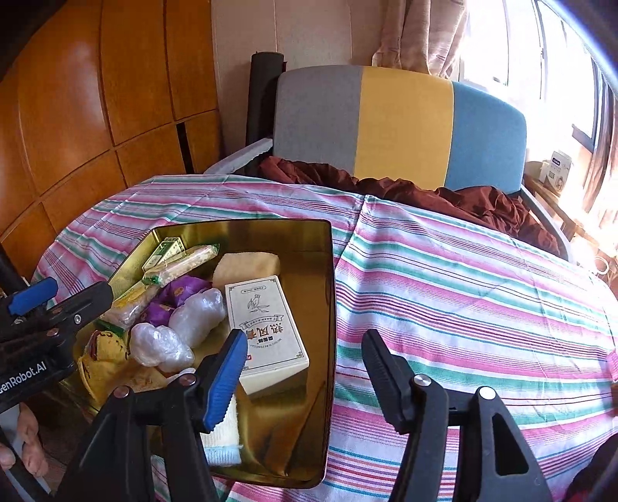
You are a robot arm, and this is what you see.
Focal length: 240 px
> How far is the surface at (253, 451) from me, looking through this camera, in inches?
5.8
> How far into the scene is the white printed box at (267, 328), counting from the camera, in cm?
17.7
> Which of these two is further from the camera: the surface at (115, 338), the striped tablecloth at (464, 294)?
striped tablecloth at (464, 294)
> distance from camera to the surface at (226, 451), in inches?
4.6
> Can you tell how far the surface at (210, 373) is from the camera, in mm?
81
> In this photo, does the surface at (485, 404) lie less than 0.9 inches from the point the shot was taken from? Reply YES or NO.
NO
